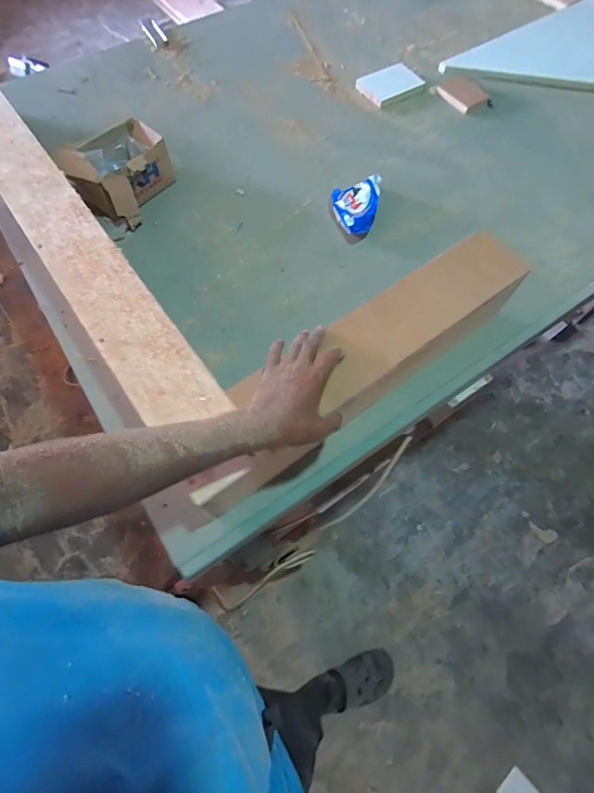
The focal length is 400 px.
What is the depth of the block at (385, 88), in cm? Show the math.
Edges: (362, 95), (414, 72)
Physical span ≈ 13.9 cm
Span in pixels = √((414 − 362)² + (95 − 72)²) = 57 px
Depth = focal length × physical span / span in pixels = 400 × 13.9 / 57 = 97.5 cm
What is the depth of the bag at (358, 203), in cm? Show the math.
Edges: (361, 181), (361, 240)
Physical span ≈ 11.5 cm
Span in pixels = 240 − 181 = 59 px
Depth = focal length × physical span / span in pixels = 400 × 11.5 / 59 = 78.0 cm
